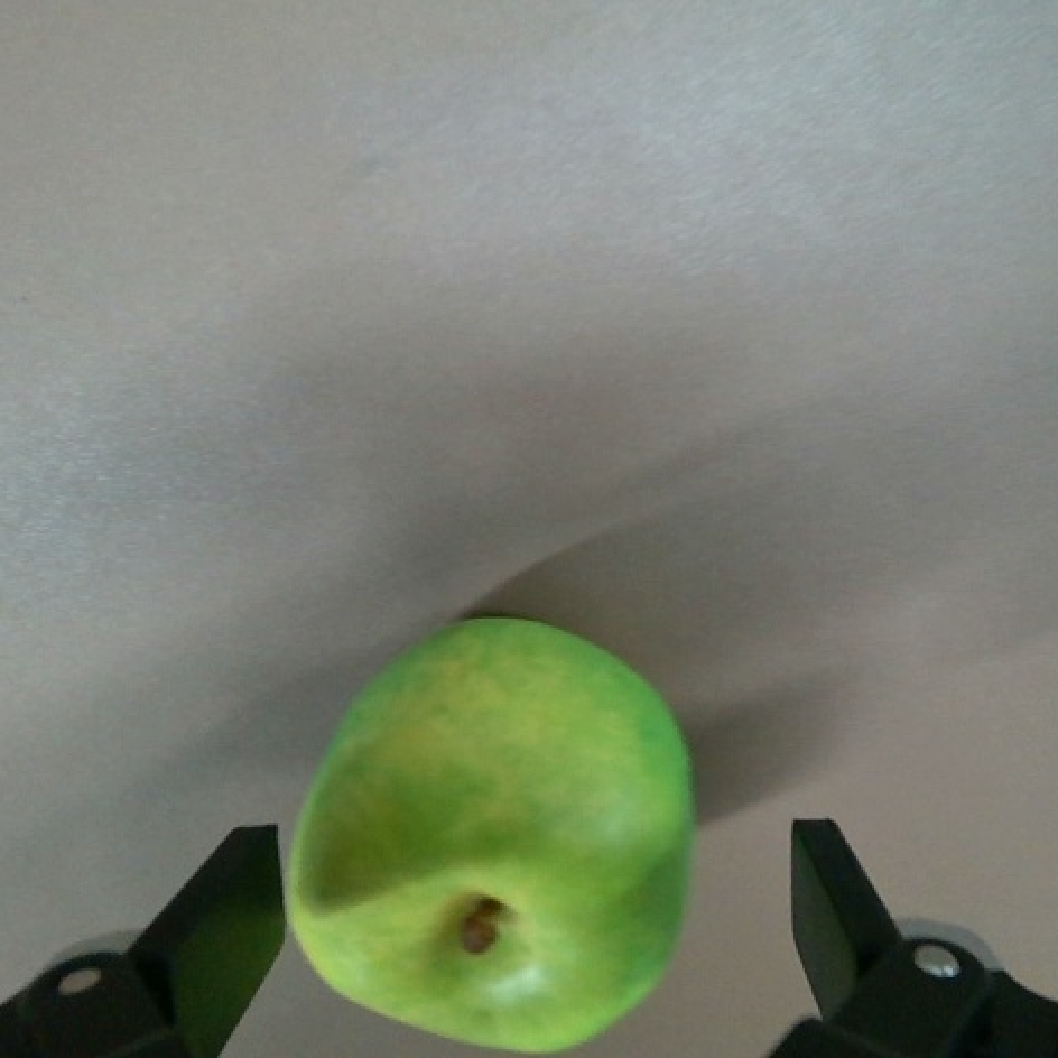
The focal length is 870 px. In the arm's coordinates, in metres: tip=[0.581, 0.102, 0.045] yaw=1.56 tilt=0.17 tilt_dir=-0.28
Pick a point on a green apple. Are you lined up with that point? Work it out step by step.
Green apple: at (496, 830)
Where the gripper would land: (537, 839)
Offset right in the image ~ -0.005 m
Offset up in the image ~ 0.014 m
Image right, in the arm's axes = (cos(yaw), sin(yaw)) = (cos(1.56), sin(1.56)) = (0.011, 1.000)
Image up, in the arm's axes = (-sin(yaw), cos(yaw)) = (-1.000, 0.011)
Move = offset right * image right + offset up * image up = -0.005 * (0.011, 1.000) + 0.014 * (-1.000, 0.011) = (-0.014, -0.005) m
Goal = tip + move = (0.581, 0.102) + (-0.014, -0.005) = (0.567, 0.097) m
Length of the move = sqrt((-0.014)**2 + (-0.005)**2) = 0.015 m
Lined up (within 0.02 m)? 0.015 < 0.02, so yes
